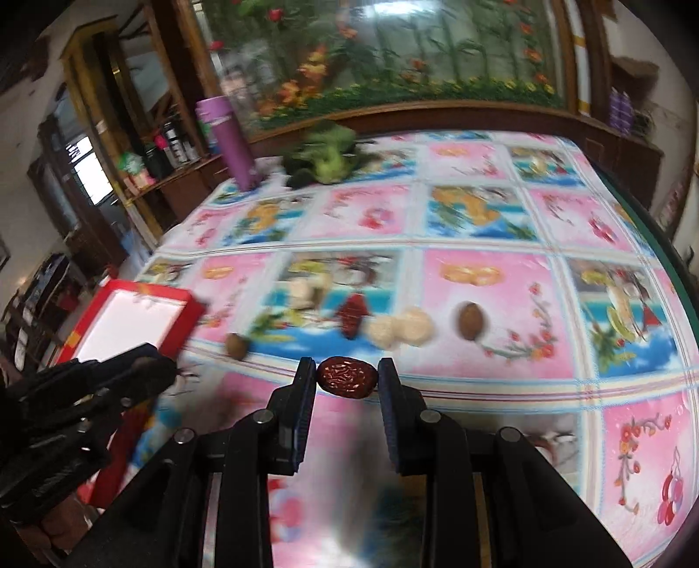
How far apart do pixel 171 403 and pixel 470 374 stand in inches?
9.54

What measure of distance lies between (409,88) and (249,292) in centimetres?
120.0

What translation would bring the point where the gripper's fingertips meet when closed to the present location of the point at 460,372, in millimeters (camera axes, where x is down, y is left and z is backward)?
(13, -72, -29)

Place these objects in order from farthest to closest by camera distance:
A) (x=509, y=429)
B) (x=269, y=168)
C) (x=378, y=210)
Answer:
(x=269, y=168) → (x=378, y=210) → (x=509, y=429)

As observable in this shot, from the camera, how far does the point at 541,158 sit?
32.2cm

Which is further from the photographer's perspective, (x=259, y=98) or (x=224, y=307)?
(x=259, y=98)

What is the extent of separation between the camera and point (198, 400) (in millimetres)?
187

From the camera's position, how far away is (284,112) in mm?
1095

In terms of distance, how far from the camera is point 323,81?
96.2 centimetres

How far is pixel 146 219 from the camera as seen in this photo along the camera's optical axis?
1.621 metres

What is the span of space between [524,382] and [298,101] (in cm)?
138.8

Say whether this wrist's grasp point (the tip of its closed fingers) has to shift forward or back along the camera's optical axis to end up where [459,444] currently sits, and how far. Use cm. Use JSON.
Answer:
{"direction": "back", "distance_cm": 6.7}

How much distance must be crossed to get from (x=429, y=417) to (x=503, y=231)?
0.235 metres

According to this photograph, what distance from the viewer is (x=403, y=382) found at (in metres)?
0.164

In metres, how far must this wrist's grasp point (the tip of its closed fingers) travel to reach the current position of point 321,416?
0.055

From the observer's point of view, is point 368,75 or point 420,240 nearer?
point 420,240

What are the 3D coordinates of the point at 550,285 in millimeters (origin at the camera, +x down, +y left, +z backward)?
(-8, -172, -179)

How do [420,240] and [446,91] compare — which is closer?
[420,240]

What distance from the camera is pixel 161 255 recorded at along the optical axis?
384 mm

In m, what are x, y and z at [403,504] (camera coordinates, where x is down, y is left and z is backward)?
(0.113, -0.031, -0.111)

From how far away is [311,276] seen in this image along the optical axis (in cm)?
25.6

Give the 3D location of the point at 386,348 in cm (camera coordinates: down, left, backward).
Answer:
(3.7, -2.8, -18.2)

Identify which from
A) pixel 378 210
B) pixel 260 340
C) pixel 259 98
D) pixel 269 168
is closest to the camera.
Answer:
pixel 260 340

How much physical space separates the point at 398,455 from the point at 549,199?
1.172 ft

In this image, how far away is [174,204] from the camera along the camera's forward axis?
1.414 m

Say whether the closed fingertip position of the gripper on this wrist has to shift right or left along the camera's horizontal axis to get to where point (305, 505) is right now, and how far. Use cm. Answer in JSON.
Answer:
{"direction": "left", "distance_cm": 2.5}

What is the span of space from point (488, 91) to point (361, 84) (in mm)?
591
